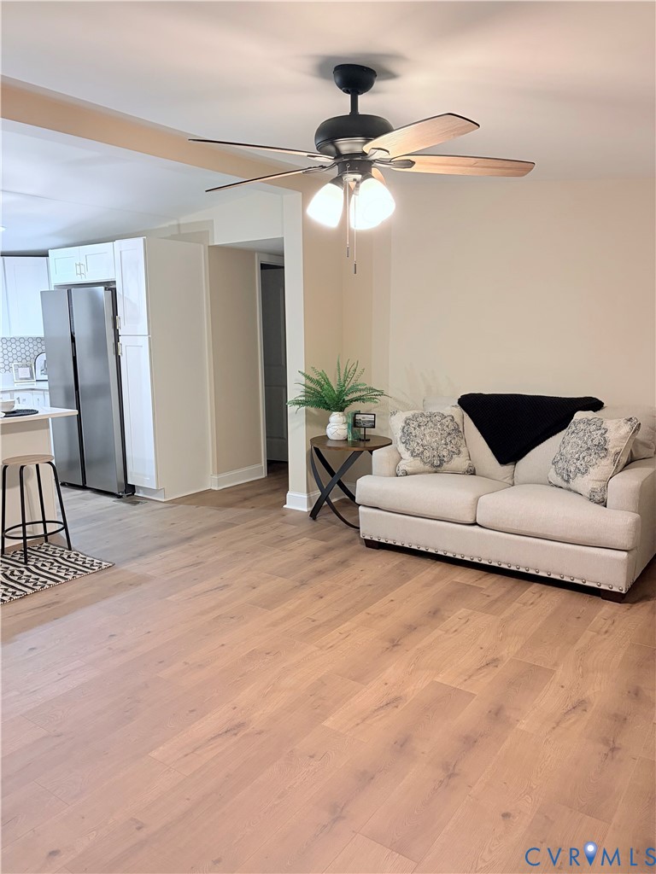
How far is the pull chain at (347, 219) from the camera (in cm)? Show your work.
Opposite edges: (347, 181), (347, 258)
Actual size: about 28.0 cm
Size in the image = 258 - 181 = 77 px
Focal length: about 660 px
Depth = focal length * actual size / size in the image = 660 * 28.0 / 77 = 240.0 cm
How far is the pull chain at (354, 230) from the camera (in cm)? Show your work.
Opposite edges: (354, 185), (355, 275)
Actual size: about 32.9 cm
Size in the image = sqrt((355 - 354)^2 + (275 - 185)^2) = 90 px
Depth = focal length * actual size / size in the image = 660 * 32.9 / 90 = 241.3 cm
